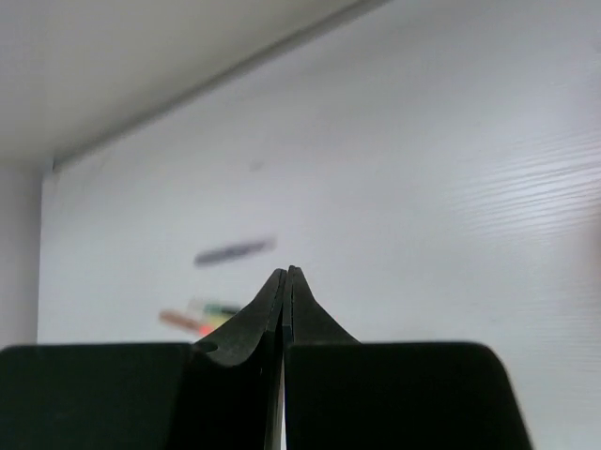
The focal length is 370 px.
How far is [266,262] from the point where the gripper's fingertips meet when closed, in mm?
260

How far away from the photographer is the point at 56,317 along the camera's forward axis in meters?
0.636

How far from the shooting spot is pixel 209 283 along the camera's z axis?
17.65 inches

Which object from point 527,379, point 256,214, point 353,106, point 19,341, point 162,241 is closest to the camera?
point 527,379

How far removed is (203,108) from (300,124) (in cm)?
16.6

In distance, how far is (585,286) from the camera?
0.843 feet

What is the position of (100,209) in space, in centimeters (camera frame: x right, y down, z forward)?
(-32.7, -3.0, 60.0)

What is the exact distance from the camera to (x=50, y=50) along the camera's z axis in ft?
1.291

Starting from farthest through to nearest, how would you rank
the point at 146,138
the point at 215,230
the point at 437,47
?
the point at 146,138 → the point at 215,230 → the point at 437,47

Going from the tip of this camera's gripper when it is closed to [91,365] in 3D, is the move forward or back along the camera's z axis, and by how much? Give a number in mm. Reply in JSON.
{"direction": "back", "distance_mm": 116}

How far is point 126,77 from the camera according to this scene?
45.5 cm

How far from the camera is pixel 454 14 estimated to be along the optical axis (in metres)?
0.329

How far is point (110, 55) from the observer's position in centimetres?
41.4

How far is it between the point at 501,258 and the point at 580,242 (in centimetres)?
5.2

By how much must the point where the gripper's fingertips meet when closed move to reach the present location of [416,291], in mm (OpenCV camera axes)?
(103, 35, 169)

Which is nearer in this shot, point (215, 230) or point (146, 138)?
point (215, 230)

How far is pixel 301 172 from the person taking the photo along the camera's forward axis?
15.59 inches

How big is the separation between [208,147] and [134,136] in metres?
0.174

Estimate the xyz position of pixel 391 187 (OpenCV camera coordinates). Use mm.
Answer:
(82, -37, 341)

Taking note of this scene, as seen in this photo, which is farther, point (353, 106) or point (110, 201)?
point (110, 201)

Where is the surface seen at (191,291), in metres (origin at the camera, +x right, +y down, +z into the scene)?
(-0.139, 0.079, 0.464)

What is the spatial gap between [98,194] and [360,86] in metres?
0.471

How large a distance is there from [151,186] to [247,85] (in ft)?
0.671

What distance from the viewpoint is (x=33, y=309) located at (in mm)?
695

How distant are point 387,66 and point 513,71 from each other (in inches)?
4.38

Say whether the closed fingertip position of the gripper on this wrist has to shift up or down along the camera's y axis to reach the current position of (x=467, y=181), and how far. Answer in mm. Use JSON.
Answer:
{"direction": "up", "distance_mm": 58}
